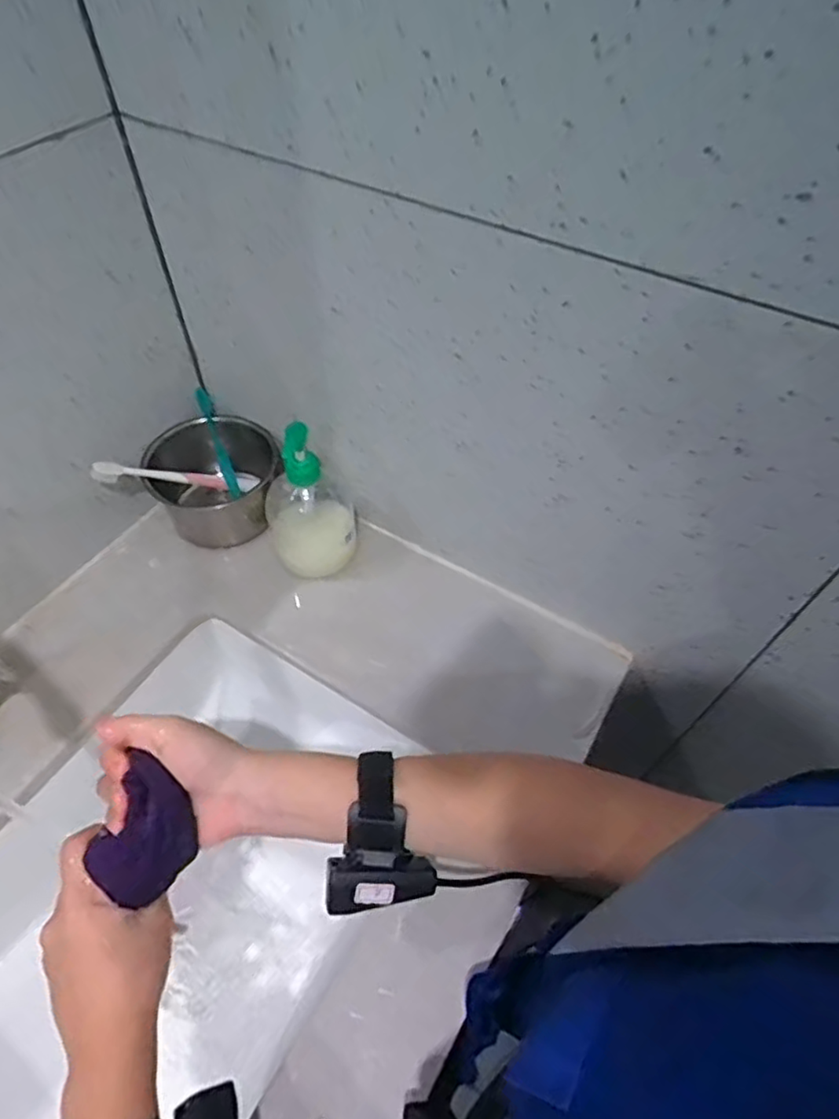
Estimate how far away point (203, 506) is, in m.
0.64
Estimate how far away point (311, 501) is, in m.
0.58
